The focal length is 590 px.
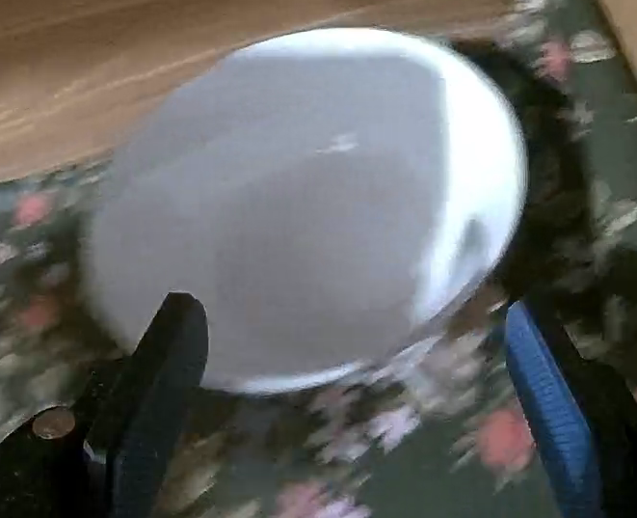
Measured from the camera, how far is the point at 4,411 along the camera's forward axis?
213 mm

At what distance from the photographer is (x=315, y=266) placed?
0.22m

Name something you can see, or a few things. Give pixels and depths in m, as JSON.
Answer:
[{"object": "white ceramic bowl", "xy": [312, 196], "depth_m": 0.239}]

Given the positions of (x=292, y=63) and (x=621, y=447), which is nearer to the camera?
(x=621, y=447)

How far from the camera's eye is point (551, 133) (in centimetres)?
23.0

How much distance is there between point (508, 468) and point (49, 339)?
181 millimetres

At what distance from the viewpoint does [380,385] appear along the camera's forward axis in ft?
0.62

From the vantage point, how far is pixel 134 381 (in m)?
0.09

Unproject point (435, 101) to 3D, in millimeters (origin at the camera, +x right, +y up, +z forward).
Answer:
(41, 55, 201)

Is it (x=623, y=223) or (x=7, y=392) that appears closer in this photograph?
(x=623, y=223)

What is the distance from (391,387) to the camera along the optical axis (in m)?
0.19

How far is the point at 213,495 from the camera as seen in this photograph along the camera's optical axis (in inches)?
7.20

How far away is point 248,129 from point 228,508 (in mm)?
142

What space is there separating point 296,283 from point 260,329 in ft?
0.07

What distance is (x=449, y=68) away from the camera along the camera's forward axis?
19.6 cm

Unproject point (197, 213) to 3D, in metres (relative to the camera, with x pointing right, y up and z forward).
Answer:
(-0.047, 0.017, 0.228)

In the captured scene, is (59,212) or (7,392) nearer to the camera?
(7,392)

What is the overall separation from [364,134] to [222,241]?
0.234 feet
